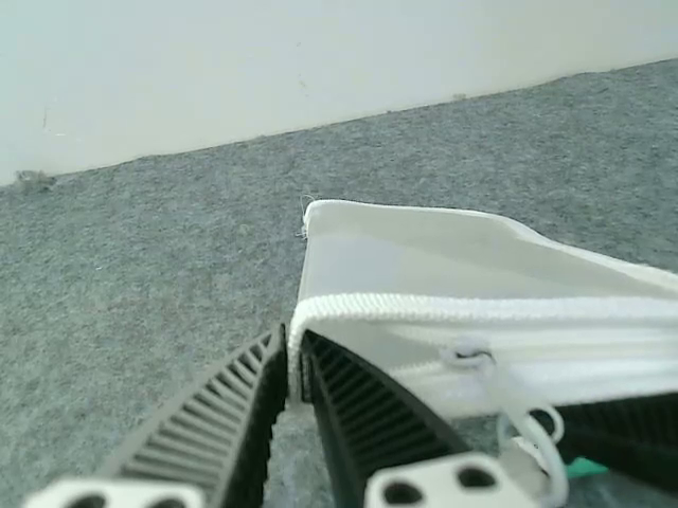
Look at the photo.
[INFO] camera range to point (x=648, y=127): 30.0 centimetres
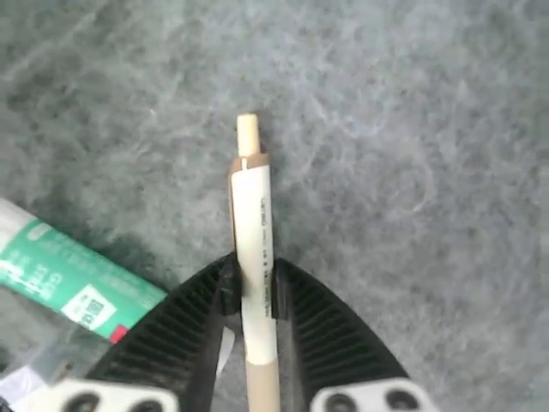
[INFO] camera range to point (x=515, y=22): 11.4 centimetres
